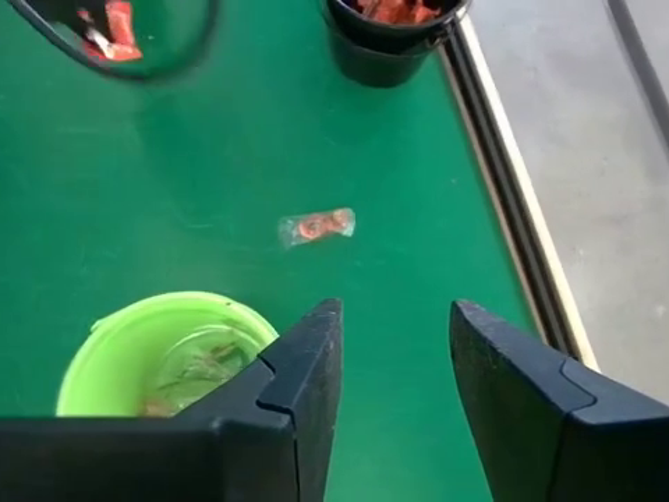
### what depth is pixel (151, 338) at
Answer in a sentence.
From the lens, pixel (151, 338) is about 36.2 cm away.

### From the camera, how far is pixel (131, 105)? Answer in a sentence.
Pixel (131, 105) is at a depth of 47.8 cm.

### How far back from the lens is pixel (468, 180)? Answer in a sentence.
Looking through the camera, pixel (468, 180) is about 47.6 cm away.

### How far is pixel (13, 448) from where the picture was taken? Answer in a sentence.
From the lens, pixel (13, 448) is about 3.7 cm away.

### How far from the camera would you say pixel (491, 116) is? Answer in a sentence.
From the look of it, pixel (491, 116) is 47.7 cm from the camera.

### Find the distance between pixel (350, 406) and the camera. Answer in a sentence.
The camera sees pixel (350, 406) at a depth of 41.7 cm.

